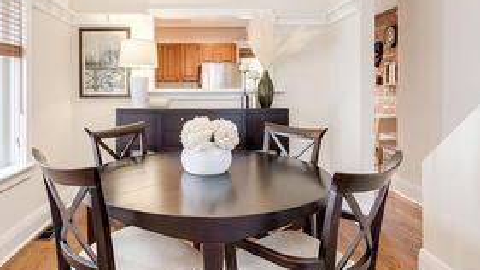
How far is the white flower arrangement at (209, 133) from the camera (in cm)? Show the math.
Endpoints: (180, 132), (239, 134)
Real size: about 29.1 cm
Apparent size = sqrt((239 - 180)^2 + (134 - 132)^2) = 59 px
Focal length: about 350 px
Distance from the camera = focal length * real size / apparent size = 350 * 29.1 / 59 = 172.6 cm
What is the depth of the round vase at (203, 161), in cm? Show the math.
Endpoints: (181, 163), (232, 160)
Real size: about 25.5 cm
Apparent size = sqrt((232 - 181)^2 + (163 - 160)^2) = 51 px
Distance from the camera = focal length * real size / apparent size = 350 * 25.5 / 51 = 175.0 cm
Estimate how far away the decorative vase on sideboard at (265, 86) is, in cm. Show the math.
Endpoints: (265, 69), (265, 108)
Real size: about 38.1 cm
Apparent size = 108 - 69 = 39 px
Distance from the camera = focal length * real size / apparent size = 350 * 38.1 / 39 = 341.9 cm
